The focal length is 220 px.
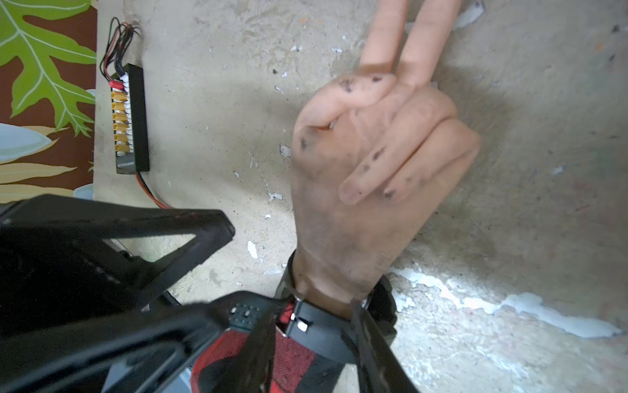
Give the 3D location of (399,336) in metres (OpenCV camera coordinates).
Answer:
(0.062, 0.091, 0.154)

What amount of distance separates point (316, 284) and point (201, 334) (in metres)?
0.065

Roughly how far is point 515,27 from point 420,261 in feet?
0.427

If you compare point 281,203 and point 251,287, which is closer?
point 281,203

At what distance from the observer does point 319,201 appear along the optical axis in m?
0.118

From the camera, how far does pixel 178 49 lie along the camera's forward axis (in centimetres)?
27.0

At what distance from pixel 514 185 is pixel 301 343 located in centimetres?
13.9

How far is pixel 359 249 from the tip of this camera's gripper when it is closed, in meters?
0.038

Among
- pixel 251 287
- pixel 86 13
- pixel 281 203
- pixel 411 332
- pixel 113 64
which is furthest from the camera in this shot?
pixel 86 13

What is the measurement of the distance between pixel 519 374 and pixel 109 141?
0.582 m

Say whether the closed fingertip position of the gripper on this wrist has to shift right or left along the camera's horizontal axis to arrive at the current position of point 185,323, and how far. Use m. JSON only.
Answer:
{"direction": "left", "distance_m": 0.038}

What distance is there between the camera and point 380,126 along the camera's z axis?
4.35 inches

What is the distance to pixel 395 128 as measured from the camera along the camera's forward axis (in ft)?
0.314

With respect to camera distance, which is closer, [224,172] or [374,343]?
[374,343]

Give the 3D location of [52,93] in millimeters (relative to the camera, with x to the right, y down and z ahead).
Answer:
(-482, -176, 408)

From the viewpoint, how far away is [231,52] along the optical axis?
0.732 feet

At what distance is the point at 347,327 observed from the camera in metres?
0.114

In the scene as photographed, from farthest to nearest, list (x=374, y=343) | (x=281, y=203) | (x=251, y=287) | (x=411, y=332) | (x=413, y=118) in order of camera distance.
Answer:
(x=251, y=287) → (x=281, y=203) → (x=411, y=332) → (x=413, y=118) → (x=374, y=343)

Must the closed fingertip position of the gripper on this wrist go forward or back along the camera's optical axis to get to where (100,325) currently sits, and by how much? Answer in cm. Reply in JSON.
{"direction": "back", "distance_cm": 3.6}

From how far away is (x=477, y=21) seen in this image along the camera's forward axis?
12.2cm

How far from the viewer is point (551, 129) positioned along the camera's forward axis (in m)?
0.110

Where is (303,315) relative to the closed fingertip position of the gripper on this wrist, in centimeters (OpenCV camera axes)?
(-0.5, 0.9, 2.2)

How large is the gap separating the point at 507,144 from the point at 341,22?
0.435 ft

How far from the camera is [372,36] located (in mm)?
115

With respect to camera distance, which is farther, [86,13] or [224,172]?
[86,13]

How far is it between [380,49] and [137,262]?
0.164m

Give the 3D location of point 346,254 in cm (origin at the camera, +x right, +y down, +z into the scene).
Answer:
(1.8, 2.8, 11.4)
